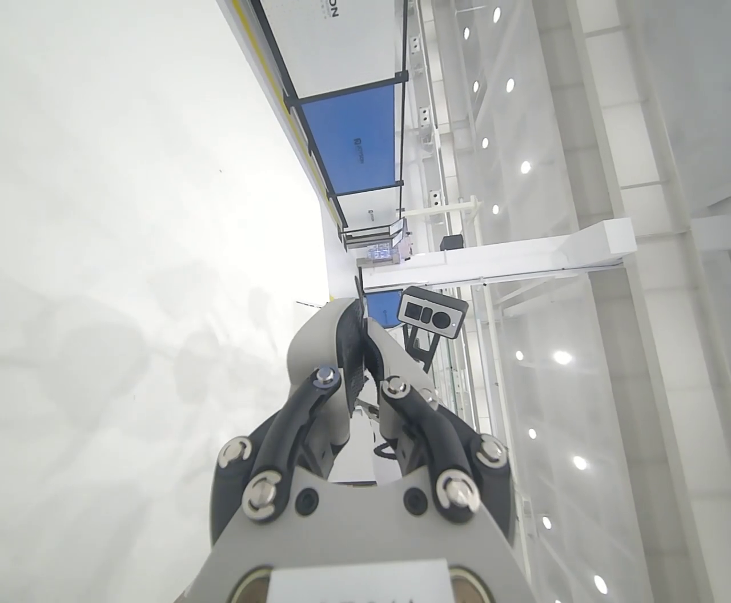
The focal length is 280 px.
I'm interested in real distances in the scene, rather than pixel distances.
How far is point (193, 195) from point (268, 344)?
18.4cm

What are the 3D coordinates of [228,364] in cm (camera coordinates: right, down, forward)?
(-13.1, 4.6, 25.4)

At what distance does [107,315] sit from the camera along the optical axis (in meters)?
0.149

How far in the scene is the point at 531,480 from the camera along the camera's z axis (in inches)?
167.02

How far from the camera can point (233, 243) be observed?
0.287 meters

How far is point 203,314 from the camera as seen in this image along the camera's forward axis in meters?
0.229

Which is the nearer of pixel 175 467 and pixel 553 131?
pixel 175 467

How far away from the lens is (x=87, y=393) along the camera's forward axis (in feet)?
0.438

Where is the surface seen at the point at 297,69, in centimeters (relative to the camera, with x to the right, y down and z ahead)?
(-48.9, -191.7, 196.0)

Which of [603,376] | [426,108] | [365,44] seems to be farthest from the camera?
[426,108]

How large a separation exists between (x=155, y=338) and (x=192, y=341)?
0.113 ft

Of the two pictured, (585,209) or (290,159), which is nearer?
(290,159)

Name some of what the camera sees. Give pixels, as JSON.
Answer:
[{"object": "zip tie", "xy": [359, 288]}]

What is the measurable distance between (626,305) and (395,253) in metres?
3.171

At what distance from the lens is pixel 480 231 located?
5593 millimetres

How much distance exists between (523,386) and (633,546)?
239.4 centimetres

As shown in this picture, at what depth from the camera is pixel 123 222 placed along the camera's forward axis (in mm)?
164

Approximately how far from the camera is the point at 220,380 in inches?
9.40
